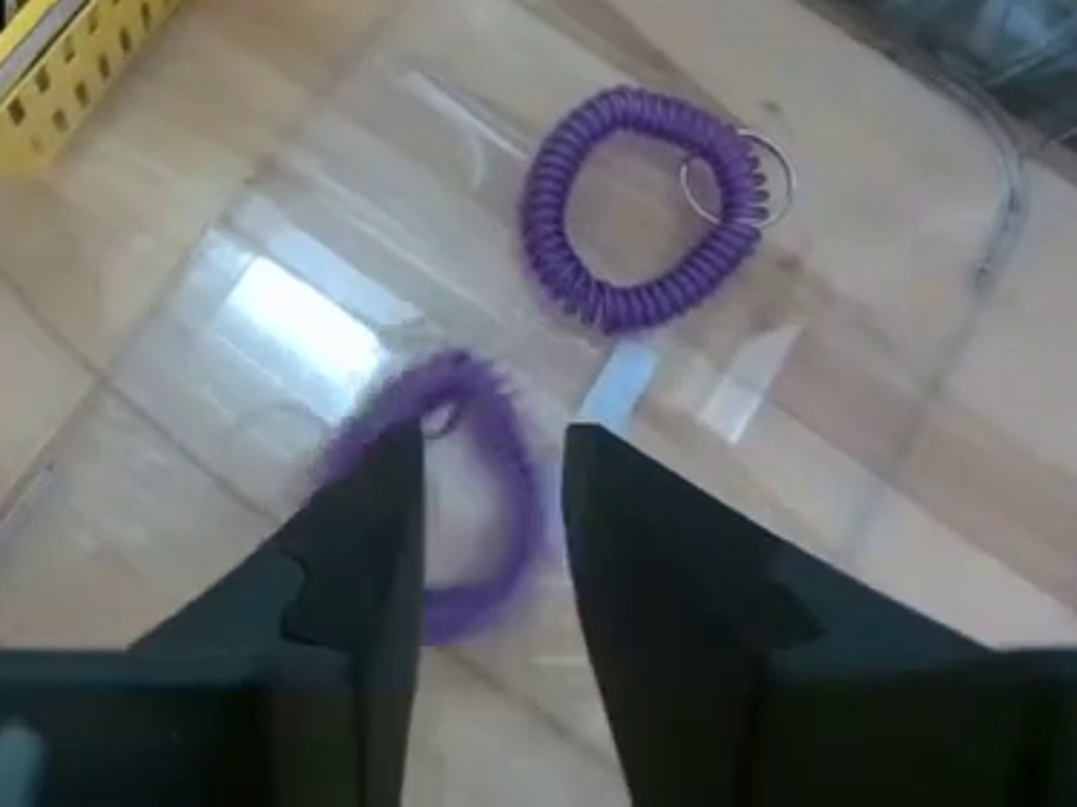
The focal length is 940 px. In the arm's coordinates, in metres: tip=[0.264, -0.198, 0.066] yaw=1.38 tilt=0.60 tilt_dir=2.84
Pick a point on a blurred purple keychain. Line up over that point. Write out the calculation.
Blurred purple keychain: pixel (475, 420)
Where the gripper would land: (429, 481)
Error right in the picture ≈ 0.009 m
Error up in the picture ≈ 0.013 m
Picture right, in the arm's axes = (cos(yaw), sin(yaw)) = (cos(1.38), sin(1.38)) = (0.190, 0.982)
Picture up, in the arm's axes = (-sin(yaw), cos(yaw)) = (-0.982, 0.190)
Move = error right × picture right + error up × picture up = 0.009 × (0.190, 0.982) + 0.013 × (-0.982, 0.190) = (-0.011, 0.011) m
New position = tip + move = (0.264, -0.198) + (-0.011, 0.011) = (0.253, -0.187) m
Distance to move = √((-0.011)² + 0.011²) = 0.016 m
Lined up to begin with (within 0.02 m)? 0.016 < 0.02, so yes
